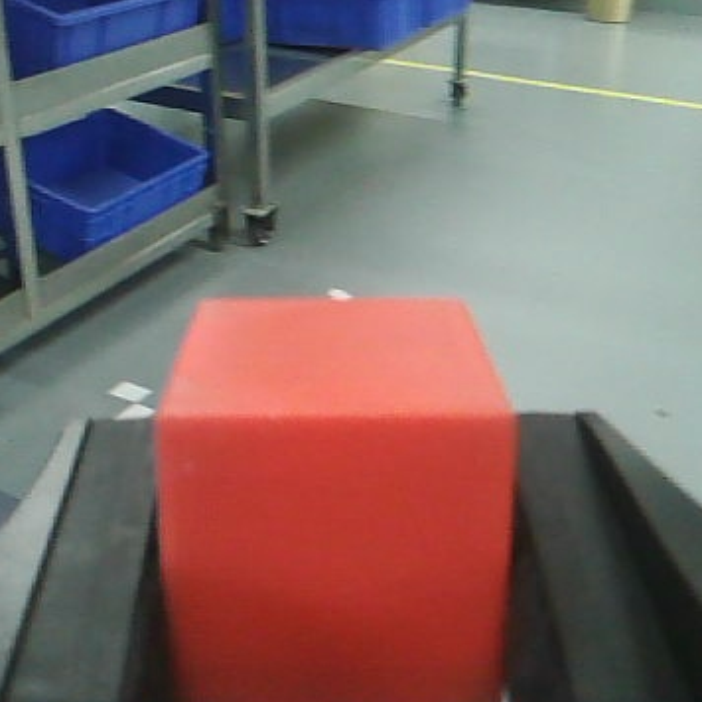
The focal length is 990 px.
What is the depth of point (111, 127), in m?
2.413
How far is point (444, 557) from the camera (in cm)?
9.0
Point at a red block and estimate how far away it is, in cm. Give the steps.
Position in the image: (338, 436)
Edges: (160, 507), (511, 507)
Size in the image = 511 - 160 = 351 px
Physical size ≈ 3.2 cm
Distance = focal length × physical size / size in the image = 990 × 3.2 / 351 = 9.0 cm
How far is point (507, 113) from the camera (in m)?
3.464
